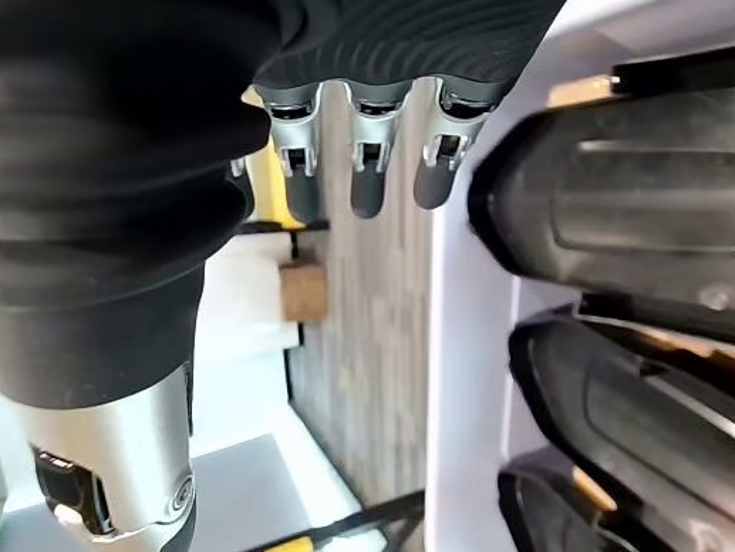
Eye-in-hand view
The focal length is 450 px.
The spot at pixel (x=2, y=81) and the spot at pixel (x=118, y=507): distance, in cm?

7.1

how far away is the spot at pixel (x=118, y=507) from the camera in this shot
[cm]

7.8

Compute the depth of the spot at pixel (x=154, y=205) in camera coordinates. [cm]

5.8

